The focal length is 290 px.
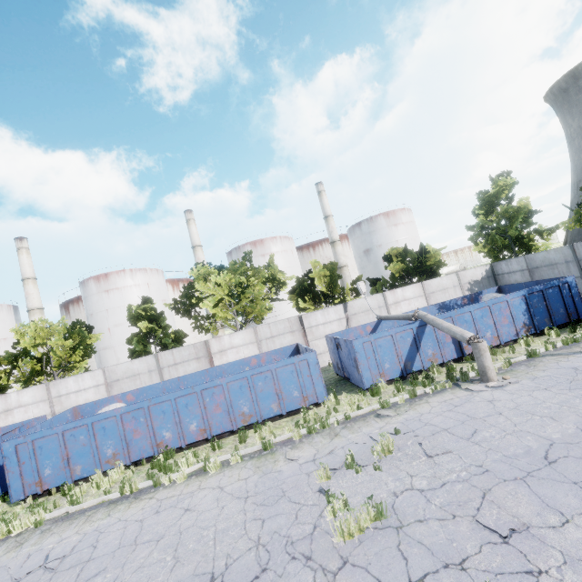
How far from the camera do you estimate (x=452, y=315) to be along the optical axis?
513 inches

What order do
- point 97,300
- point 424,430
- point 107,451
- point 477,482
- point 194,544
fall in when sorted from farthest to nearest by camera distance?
point 97,300 → point 107,451 → point 424,430 → point 194,544 → point 477,482

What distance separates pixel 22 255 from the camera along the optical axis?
4397 cm

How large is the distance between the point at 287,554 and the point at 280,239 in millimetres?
47823

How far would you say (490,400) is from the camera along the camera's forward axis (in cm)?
880

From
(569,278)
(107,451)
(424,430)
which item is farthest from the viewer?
(569,278)

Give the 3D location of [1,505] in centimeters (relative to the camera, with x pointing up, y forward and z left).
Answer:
(-785, 1066, 1061)

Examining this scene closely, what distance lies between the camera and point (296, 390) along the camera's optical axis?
11.9 metres

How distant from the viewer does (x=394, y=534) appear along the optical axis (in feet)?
16.4

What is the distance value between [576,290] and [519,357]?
625 cm

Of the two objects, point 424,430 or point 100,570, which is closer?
point 100,570

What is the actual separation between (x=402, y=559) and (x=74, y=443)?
450 inches

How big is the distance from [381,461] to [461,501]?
6.87ft

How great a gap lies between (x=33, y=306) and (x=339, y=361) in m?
49.9

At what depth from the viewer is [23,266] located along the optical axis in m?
43.8

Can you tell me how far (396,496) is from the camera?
590 cm

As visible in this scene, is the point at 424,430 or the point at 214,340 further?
the point at 214,340

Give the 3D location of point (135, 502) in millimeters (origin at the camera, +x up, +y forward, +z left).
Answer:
(-6068, 8352, 4476)

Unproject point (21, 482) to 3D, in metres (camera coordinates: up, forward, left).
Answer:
(-6.69, 10.16, 9.42)

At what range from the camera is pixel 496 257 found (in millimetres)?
22094

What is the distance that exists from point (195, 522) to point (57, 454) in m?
7.22

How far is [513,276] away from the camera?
66.5ft
